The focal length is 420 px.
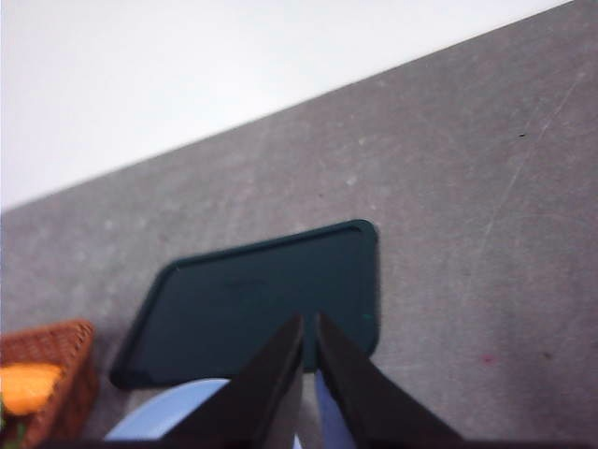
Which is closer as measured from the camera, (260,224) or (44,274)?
(260,224)

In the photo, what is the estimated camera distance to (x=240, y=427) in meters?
0.068

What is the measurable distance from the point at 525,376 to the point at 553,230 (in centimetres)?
13.1

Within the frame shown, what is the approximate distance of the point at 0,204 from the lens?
3.072ft

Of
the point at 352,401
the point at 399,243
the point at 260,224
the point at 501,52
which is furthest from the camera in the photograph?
the point at 501,52

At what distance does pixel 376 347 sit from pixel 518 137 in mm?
274

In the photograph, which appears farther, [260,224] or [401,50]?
[401,50]

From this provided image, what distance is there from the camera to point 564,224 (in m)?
0.345

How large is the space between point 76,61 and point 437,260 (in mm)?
684

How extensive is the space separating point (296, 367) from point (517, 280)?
0.283 m

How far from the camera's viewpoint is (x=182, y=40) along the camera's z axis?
2.248 ft

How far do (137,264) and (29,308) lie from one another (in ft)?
0.571

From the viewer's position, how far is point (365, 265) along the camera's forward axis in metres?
0.387

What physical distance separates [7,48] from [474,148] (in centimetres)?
75.6

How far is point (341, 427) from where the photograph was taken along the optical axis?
0.252ft

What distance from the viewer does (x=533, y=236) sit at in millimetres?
349

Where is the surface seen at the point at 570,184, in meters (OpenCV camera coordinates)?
(0.231, -0.034, 0.373)

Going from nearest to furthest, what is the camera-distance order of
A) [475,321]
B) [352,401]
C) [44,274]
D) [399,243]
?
[352,401] → [475,321] → [399,243] → [44,274]

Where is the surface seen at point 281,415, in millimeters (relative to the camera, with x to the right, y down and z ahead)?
(-5, 35, 77)

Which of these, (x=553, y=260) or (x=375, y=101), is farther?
(x=375, y=101)

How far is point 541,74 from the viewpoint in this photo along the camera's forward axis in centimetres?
51.2

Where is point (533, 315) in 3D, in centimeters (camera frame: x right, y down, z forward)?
(16.0, 6.5, 30.1)

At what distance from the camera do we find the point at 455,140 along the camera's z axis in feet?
1.586
